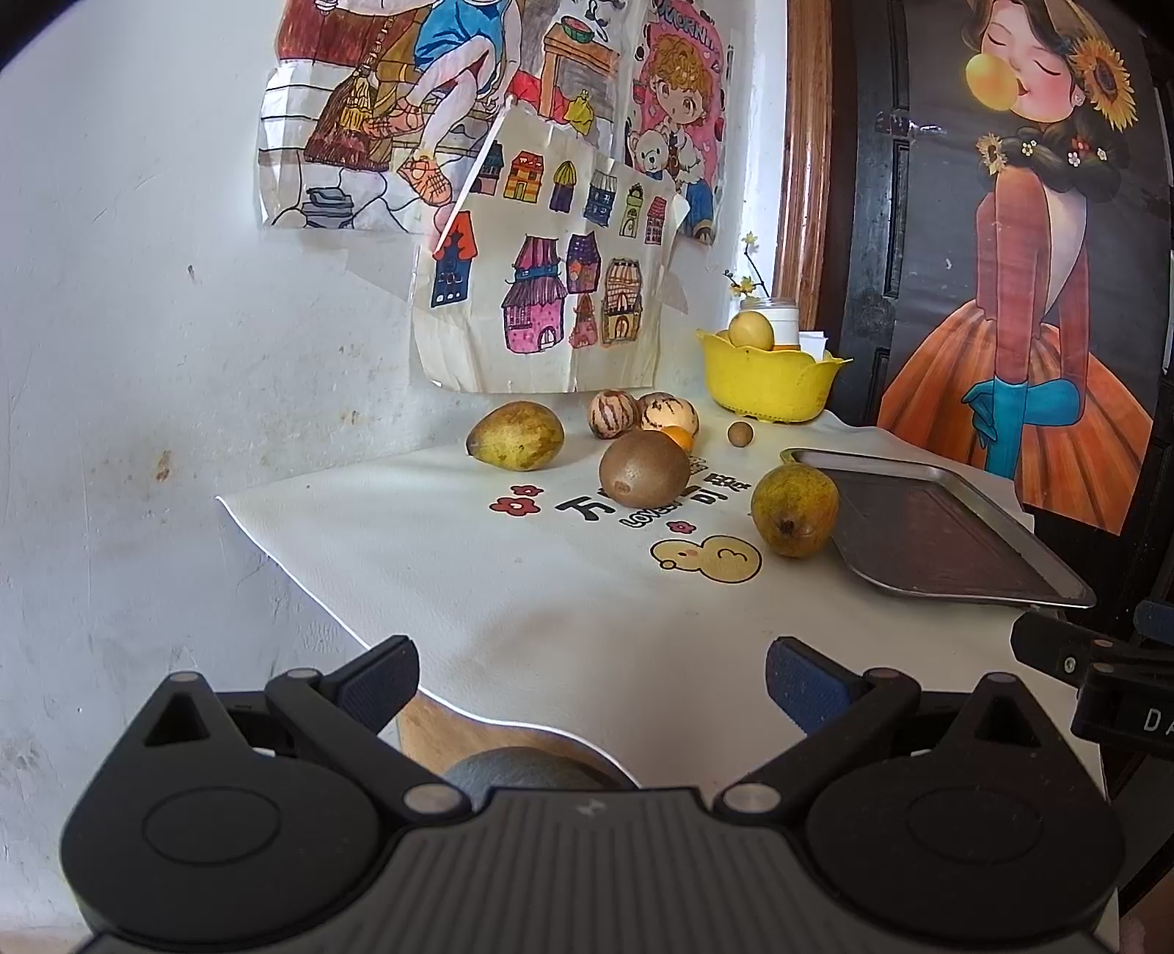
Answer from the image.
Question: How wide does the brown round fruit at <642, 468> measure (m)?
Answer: Approx. 0.061 m

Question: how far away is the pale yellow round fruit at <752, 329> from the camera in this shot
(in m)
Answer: Approx. 0.610 m

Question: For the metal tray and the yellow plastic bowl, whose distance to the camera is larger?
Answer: The yellow plastic bowl

